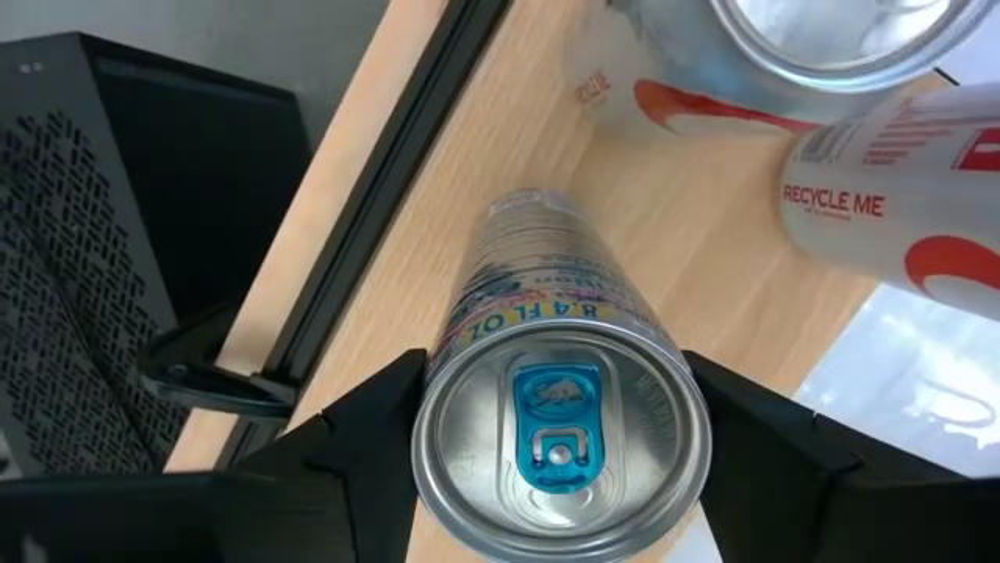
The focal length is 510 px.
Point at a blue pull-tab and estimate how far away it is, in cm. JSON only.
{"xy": [557, 388], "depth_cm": 8.3}
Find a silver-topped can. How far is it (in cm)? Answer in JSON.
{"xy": [564, 438], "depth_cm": 8.3}
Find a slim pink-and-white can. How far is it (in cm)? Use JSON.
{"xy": [891, 182], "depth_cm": 14.2}
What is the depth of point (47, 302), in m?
0.530
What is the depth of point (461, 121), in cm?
19.6
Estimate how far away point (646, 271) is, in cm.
21.0
